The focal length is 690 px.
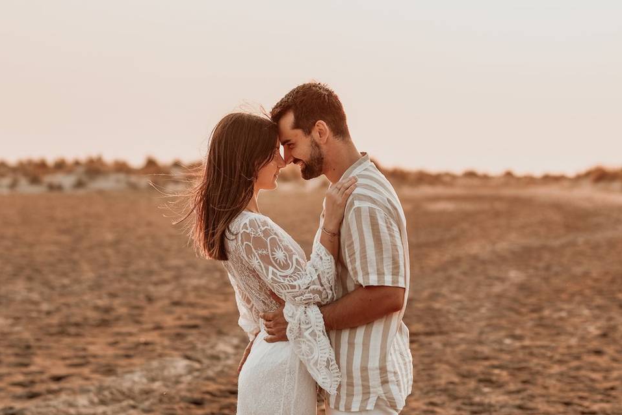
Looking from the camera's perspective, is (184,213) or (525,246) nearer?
(184,213)

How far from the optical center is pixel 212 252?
3.37 metres

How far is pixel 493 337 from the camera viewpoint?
9.01 meters

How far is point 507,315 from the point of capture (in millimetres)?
10470

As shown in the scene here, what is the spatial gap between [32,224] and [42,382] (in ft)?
52.4

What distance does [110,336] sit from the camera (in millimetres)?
8788

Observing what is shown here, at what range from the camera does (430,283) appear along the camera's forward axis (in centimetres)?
1351

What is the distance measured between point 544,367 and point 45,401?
5.19m

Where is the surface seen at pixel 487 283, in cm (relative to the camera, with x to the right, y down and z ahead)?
(347, 149, 1350)

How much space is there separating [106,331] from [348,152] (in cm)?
665

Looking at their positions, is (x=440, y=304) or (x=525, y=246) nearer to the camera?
(x=440, y=304)

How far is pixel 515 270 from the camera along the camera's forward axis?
49.4 ft

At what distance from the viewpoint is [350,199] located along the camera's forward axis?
3125 mm

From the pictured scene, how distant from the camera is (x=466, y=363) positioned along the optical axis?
25.6 ft

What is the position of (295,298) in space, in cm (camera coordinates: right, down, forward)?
(-7, 42, 319)

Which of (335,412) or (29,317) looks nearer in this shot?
(335,412)

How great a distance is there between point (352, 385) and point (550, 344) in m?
6.14

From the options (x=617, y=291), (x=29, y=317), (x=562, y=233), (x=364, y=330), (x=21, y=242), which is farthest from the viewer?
(x=562, y=233)

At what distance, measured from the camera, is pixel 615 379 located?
7177 millimetres

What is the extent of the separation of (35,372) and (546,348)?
5894 mm

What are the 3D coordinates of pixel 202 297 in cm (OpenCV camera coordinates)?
(-185, 153, 1166)

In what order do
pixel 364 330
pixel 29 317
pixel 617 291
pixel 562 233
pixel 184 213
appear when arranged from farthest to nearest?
pixel 562 233, pixel 617 291, pixel 29 317, pixel 184 213, pixel 364 330

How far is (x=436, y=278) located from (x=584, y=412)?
25.5 ft
